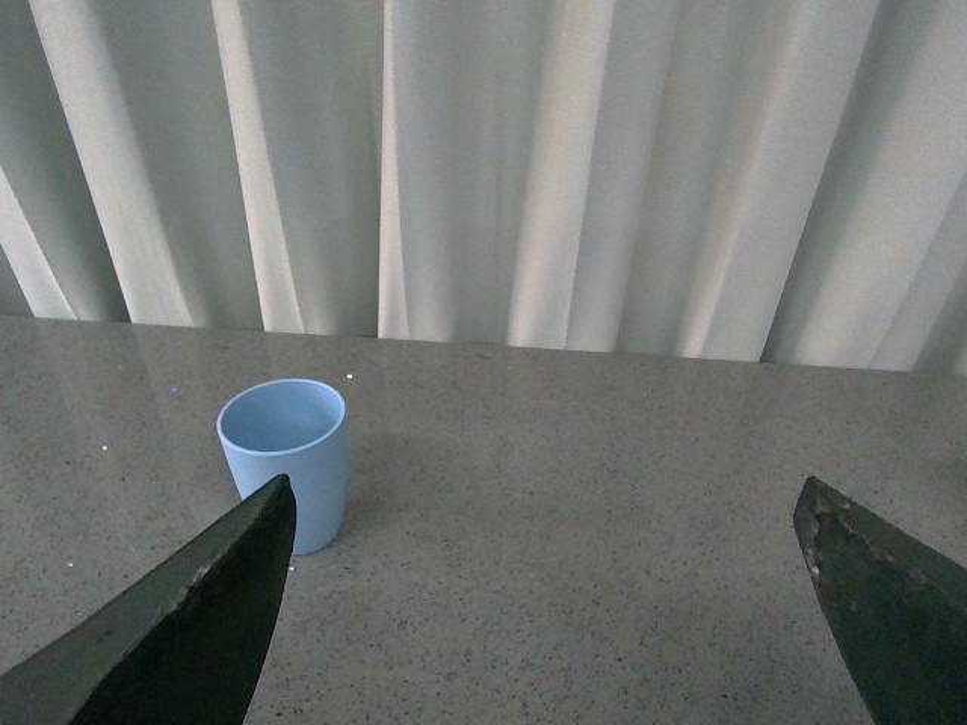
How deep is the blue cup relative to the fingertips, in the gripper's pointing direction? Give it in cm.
Approx. 27.2 centimetres.
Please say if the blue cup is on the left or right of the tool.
Left.
